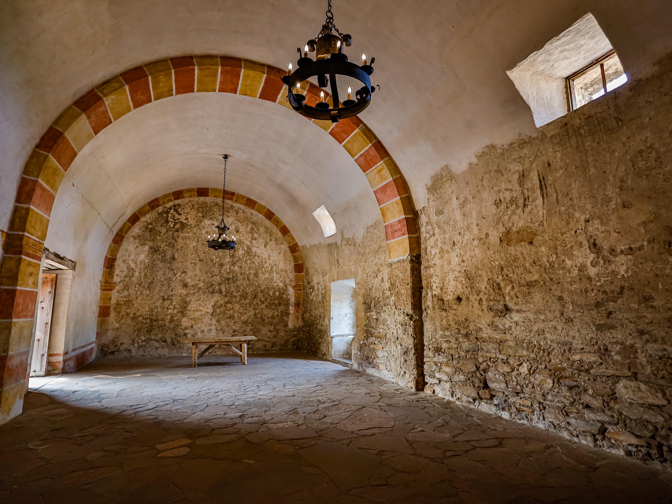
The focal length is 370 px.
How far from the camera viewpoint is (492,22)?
10.8 feet

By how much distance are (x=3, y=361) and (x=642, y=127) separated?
5.69m

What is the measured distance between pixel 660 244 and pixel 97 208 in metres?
7.77

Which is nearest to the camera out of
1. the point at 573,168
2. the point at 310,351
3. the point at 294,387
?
the point at 573,168

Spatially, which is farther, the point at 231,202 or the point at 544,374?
the point at 231,202

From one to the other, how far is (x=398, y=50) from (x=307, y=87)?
5.06ft

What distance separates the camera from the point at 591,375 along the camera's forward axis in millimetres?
3135

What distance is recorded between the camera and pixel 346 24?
386 cm

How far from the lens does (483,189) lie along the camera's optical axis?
13.8 feet

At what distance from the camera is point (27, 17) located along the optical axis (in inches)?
109

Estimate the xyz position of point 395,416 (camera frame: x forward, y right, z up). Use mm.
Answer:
(3876, 603, -1699)

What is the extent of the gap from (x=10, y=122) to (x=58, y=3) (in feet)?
3.62

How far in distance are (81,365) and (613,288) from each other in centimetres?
850

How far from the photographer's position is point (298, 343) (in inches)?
397

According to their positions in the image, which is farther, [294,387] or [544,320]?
[294,387]

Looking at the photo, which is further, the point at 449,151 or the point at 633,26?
the point at 449,151

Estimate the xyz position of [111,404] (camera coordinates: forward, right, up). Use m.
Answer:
(4.22, -2.61, -1.76)

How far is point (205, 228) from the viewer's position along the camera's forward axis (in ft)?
32.3

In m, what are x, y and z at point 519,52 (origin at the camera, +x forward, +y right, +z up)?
(3.35, 1.60, 1.75)

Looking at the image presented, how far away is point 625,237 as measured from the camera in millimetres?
2963

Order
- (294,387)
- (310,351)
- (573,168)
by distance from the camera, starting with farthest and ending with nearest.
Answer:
(310,351) > (294,387) > (573,168)

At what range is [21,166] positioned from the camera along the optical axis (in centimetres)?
358

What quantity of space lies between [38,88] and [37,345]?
183 inches
